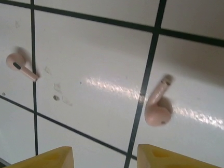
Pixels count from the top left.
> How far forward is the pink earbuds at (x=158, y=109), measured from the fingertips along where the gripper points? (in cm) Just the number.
4.4
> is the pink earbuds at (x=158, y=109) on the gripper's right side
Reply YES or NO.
YES
